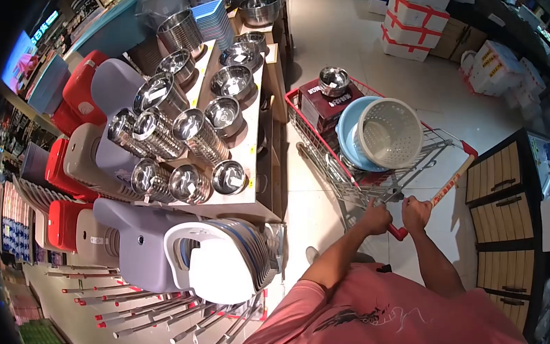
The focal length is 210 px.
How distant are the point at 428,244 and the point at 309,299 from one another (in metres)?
0.363

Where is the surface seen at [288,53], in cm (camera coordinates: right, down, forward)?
(9.7, -119.1, 187.8)

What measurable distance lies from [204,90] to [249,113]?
233mm

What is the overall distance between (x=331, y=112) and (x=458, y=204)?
147.2 centimetres

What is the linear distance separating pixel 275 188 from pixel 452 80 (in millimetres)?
2406

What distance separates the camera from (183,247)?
0.786 meters

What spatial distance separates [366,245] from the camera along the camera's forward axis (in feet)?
4.379

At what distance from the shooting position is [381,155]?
866 mm

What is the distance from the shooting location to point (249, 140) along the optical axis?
0.839m

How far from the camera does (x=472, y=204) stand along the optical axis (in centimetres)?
116.9

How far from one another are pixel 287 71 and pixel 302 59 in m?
0.329

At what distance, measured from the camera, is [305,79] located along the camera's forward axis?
197.7 cm

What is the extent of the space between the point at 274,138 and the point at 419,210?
1.191m

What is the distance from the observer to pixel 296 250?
1.422 meters

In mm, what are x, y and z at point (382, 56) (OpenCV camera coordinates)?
(1131, -1331, 1878)

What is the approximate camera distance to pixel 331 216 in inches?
56.19

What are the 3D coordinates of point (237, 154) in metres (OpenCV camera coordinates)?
(-0.150, -0.070, 0.831)

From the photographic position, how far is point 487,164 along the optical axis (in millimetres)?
1019
